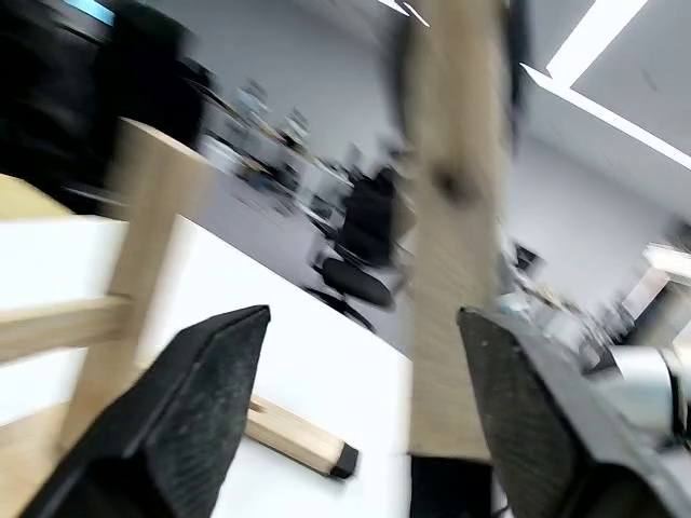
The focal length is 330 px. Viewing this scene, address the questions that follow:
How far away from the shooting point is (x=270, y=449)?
0.339 metres

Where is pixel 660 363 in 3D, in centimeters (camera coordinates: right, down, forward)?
(25.3, 6.7, 26.8)

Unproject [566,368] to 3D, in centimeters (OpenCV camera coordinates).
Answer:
(4.2, 1.7, 6.5)

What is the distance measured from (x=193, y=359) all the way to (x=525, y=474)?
0.070 meters

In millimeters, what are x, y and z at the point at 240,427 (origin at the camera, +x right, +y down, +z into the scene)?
(-29, 37, 83)

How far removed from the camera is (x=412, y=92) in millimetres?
156

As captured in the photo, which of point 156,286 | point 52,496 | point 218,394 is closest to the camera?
point 52,496

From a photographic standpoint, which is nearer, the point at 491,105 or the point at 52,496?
the point at 52,496

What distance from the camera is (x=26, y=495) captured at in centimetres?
20.8

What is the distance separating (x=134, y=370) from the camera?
0.703 feet

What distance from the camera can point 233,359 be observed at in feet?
0.258

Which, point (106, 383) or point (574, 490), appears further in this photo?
point (106, 383)

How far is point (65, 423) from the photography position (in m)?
0.227

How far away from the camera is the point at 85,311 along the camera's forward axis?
0.590ft

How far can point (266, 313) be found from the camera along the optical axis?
0.325 ft

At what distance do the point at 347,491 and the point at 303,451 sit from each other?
0.064 m

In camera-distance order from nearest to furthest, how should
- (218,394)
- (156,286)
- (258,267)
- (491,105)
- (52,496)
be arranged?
(52,496)
(218,394)
(491,105)
(156,286)
(258,267)

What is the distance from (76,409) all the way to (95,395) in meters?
0.023

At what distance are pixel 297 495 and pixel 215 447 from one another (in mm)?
297

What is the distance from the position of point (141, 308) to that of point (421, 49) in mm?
212

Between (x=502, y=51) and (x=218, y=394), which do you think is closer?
(x=218, y=394)

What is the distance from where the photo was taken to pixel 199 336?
7.1 cm

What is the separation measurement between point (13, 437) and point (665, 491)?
1.190 feet
